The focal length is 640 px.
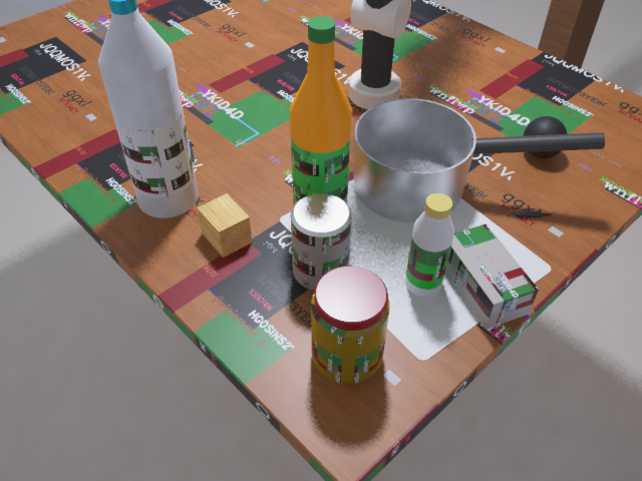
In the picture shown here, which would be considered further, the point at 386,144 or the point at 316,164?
the point at 386,144

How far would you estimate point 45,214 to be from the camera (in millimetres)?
2069

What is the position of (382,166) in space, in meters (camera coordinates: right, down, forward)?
(0.082, -0.098, 0.850)

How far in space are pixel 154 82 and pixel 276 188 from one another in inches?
10.30

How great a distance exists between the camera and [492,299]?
0.751 meters

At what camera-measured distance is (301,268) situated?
79.9cm

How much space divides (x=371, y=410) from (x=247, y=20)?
893mm

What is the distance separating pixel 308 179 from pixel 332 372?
24.9 cm

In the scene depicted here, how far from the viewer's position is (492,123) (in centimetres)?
106.9

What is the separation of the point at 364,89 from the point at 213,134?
0.265m

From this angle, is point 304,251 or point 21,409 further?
point 21,409

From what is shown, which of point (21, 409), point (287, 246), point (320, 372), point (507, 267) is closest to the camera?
point (320, 372)

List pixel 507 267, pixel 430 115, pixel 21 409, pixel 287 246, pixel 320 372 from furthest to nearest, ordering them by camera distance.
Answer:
pixel 21 409 → pixel 430 115 → pixel 287 246 → pixel 507 267 → pixel 320 372

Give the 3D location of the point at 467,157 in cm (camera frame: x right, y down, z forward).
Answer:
(19.8, -11.2, 86.0)

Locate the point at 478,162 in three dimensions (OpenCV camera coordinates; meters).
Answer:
(0.248, -0.122, 1.000)

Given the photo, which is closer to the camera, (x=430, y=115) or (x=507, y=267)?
(x=507, y=267)

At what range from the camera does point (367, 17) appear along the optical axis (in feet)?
3.223

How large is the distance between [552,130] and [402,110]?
227 mm

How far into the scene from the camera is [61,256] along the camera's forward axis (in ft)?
6.394

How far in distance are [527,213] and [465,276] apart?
0.609 ft

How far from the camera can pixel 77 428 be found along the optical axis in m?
1.566

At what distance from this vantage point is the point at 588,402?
63.90 inches

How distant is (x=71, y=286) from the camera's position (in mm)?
1869
